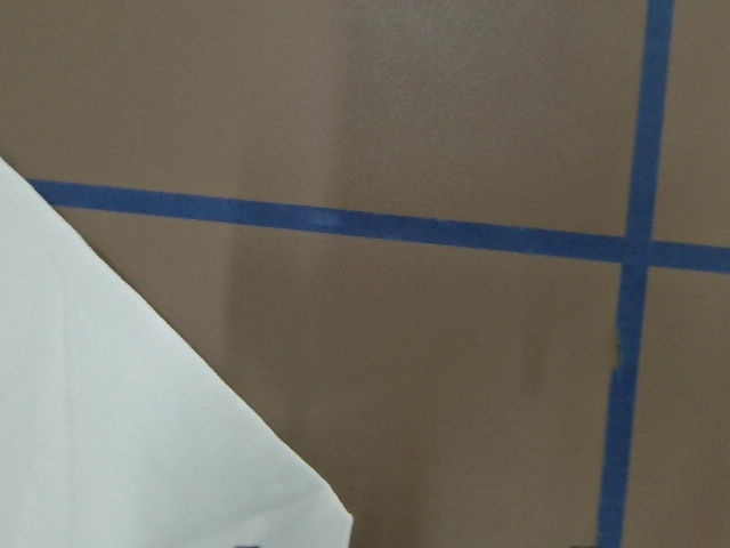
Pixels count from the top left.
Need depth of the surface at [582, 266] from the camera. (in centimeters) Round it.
20 cm
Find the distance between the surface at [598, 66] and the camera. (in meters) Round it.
0.20 m
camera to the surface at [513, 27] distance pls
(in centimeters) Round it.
20 cm
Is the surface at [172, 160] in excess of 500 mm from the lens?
No
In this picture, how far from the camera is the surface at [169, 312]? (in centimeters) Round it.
21 cm
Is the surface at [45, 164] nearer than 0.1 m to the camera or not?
No
